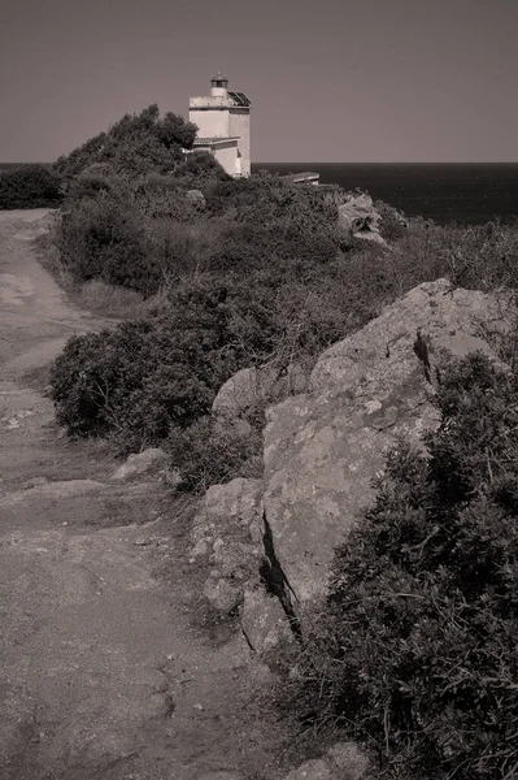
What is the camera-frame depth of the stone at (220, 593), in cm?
559.0
